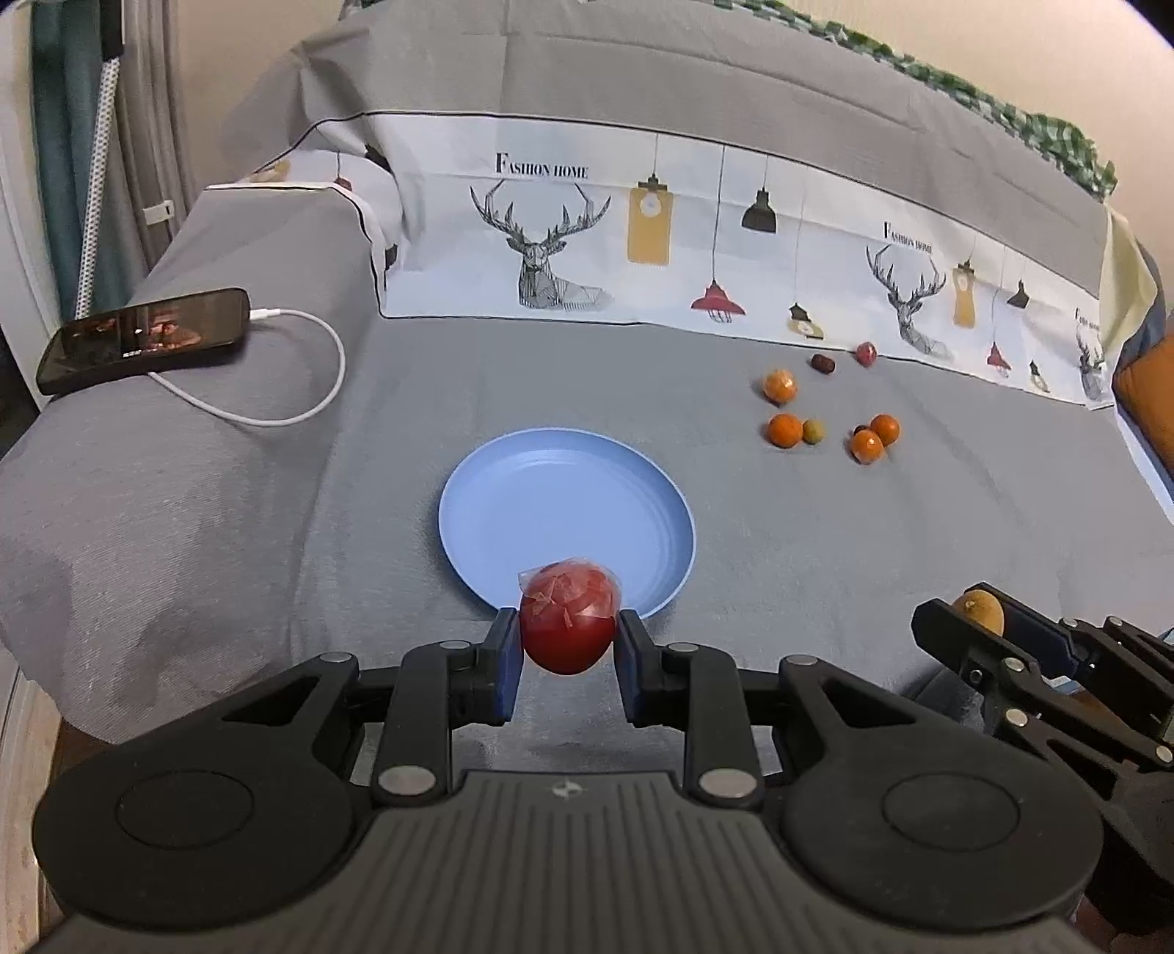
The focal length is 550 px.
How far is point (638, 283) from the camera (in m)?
0.708
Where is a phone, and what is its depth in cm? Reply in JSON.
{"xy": [205, 326], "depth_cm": 29.1}
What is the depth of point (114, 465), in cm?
22.4
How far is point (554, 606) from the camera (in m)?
0.135
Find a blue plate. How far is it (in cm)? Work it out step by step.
Location: (532, 498)
Edge pixels: (438, 512), (694, 528)
Apparent size = √((694 − 438)² + (528 − 512)²) = 256 px
Physical size ≈ 20.1 cm
Depth = focal length × physical size / apparent size = 550 × 20.1 / 256 = 43.2 cm
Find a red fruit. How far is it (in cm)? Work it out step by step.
Location: (569, 610)
Edge pixels: (556, 673), (579, 559)
Apparent size = √((579 − 556)² + (673 − 559)²) = 116 px
Physical size ≈ 3.1 cm
Depth = focal length × physical size / apparent size = 550 × 3.1 / 116 = 14.7 cm
